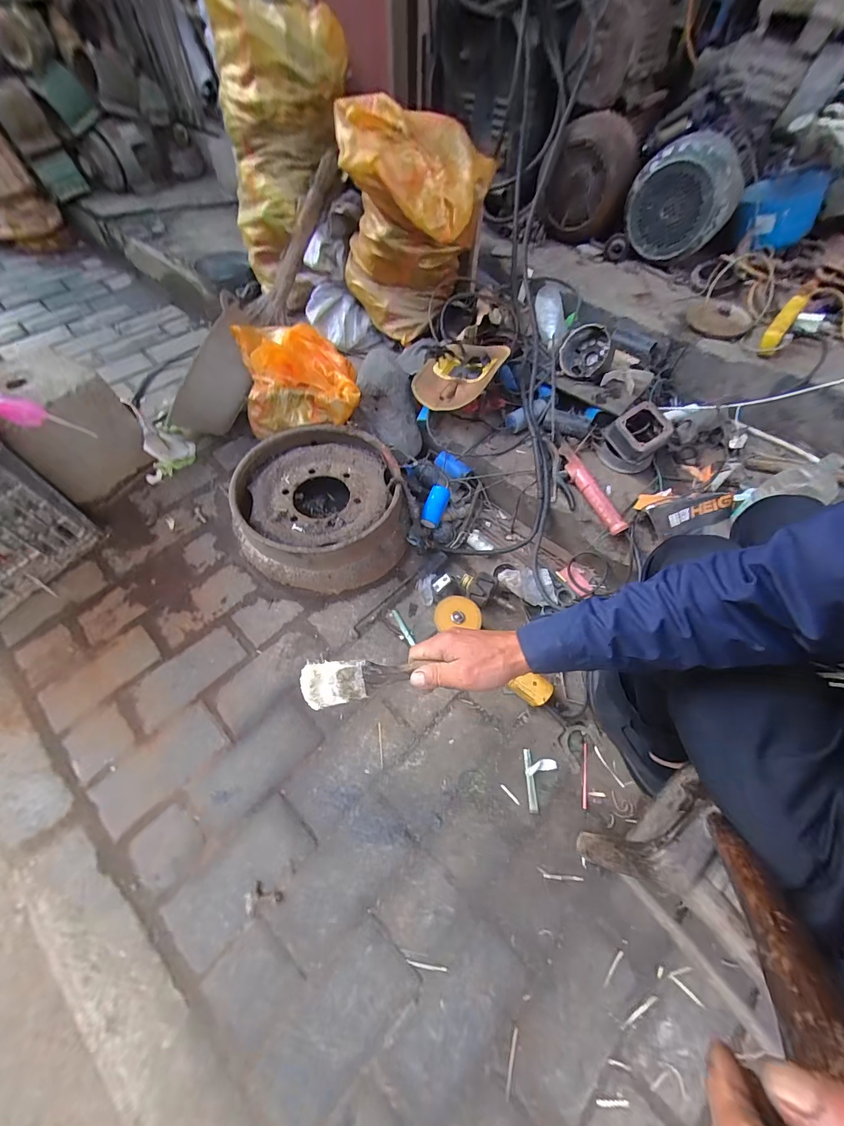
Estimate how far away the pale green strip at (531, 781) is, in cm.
74.3
